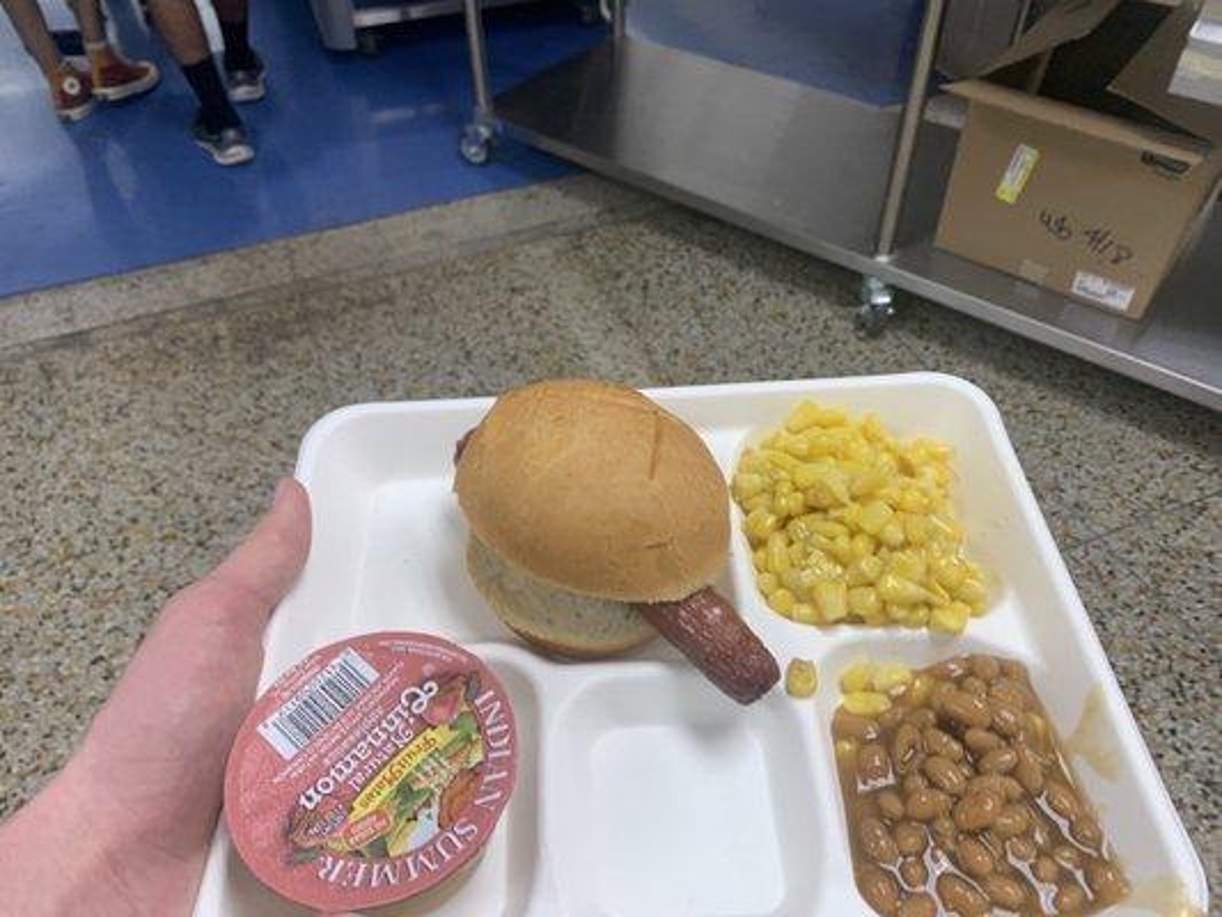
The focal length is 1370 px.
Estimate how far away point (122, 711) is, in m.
0.36
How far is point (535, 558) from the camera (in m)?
0.37
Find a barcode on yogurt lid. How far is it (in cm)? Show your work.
Pixel: (317, 702)
Edges: (271, 746), (365, 661)
Apparent span = √((365 - 271)² + (746 - 661)²) = 127 px
True span ≈ 3.3 cm
Depth = focal length × true span / apparent span = 1370 × 3.3 / 127 = 35.6 cm
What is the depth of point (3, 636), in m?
0.51
